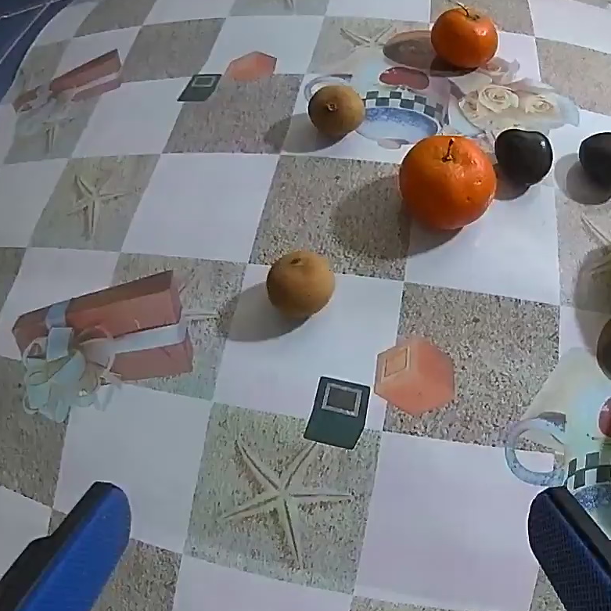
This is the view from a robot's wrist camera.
Q: For a two-finger grasp, how wide is the small brown round fruit at <301, 280>?
A: 0.025m
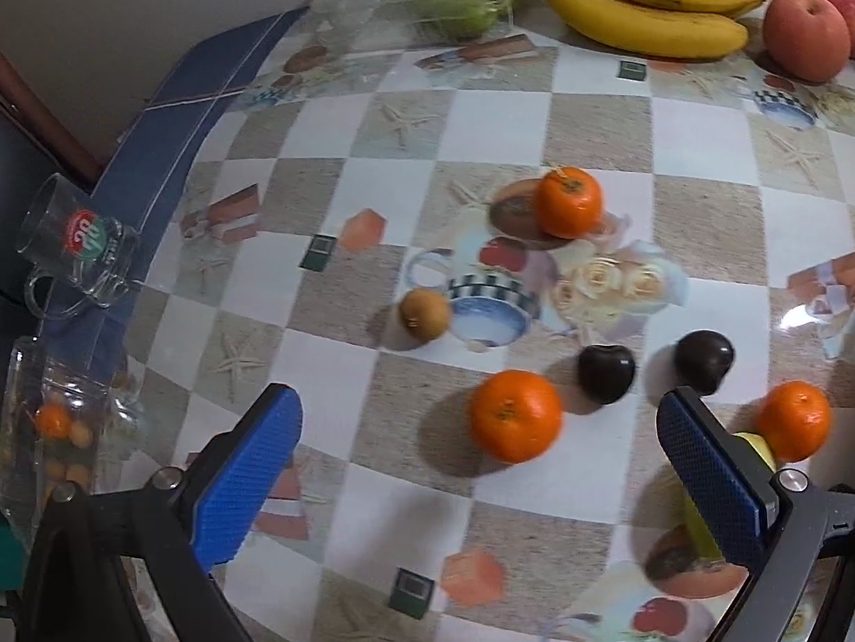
Q: For a two-finger grasp, how wide is the small brown fruit at <424, 310>?
A: 0.026m
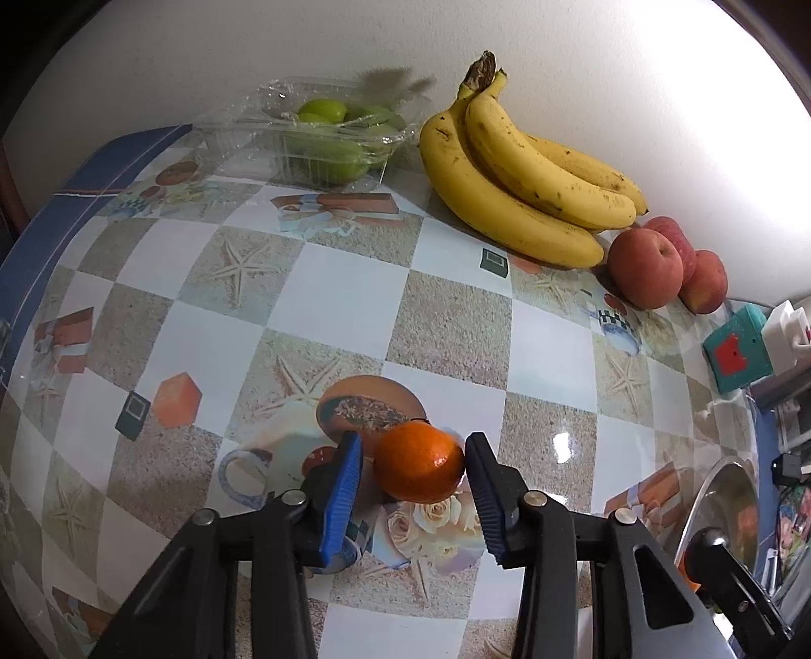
Q: For a two-finger grasp, how wide is the orange at <418, 461>?
A: 0.034m
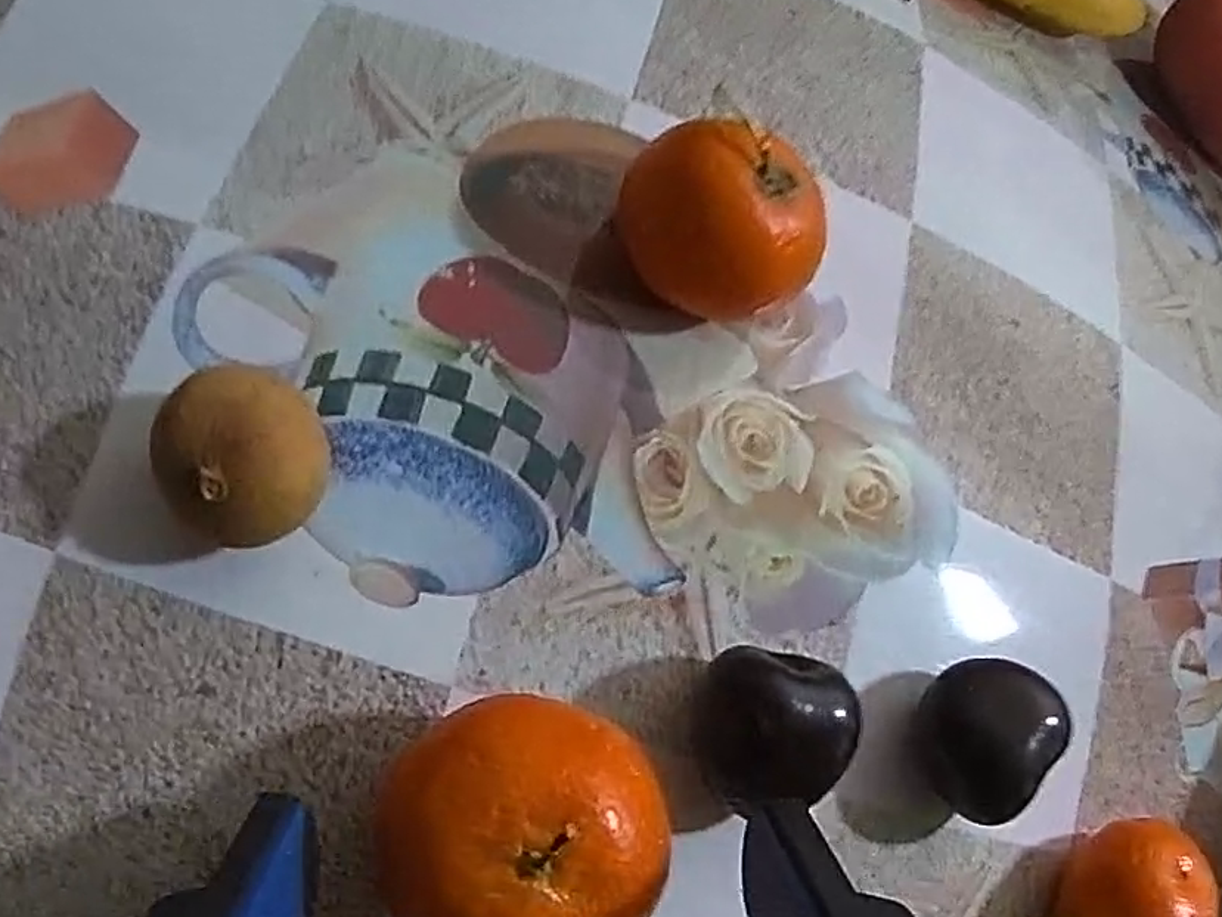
Q: For a two-finger grasp, how wide is the brown fruit at <239, 442>?
A: 0.024m
